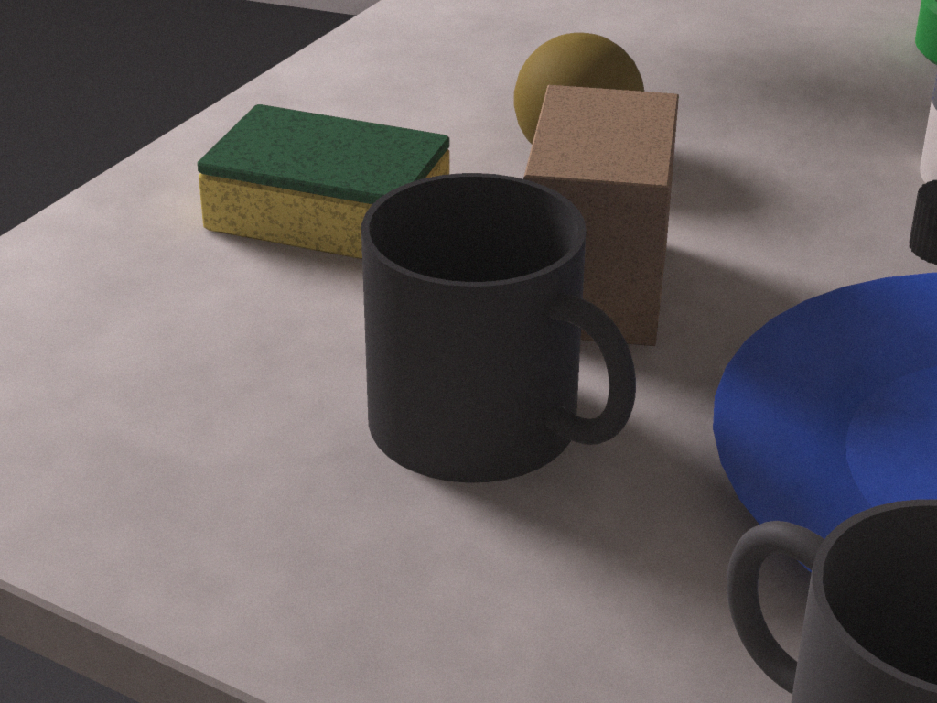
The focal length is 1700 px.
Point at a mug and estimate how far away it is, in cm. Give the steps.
Position in the image: (481, 343)
Edges: (493, 174), (504, 479)
Apparent size = √((504 − 493)² + (479 − 174)²) = 305 px
Physical size ≈ 12.2 cm
Distance from the camera = focal length × physical size ÷ apparent size = 1700 × 12.2 ÷ 305 = 68.0 cm
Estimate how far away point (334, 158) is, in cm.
80.3
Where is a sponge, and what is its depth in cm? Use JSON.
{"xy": [309, 176], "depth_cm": 78.9}
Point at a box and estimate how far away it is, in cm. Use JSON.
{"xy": [613, 192], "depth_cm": 70.0}
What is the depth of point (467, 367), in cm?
63.1
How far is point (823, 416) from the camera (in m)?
0.686
